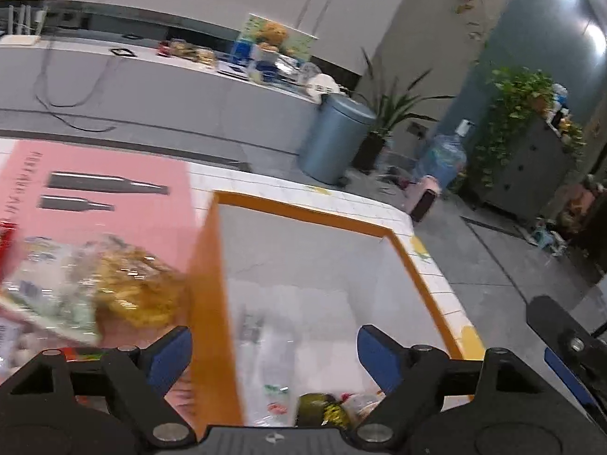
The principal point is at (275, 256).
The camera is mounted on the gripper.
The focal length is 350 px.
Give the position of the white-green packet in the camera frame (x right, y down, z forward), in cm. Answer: (-18.7, 3.5, 23.7)
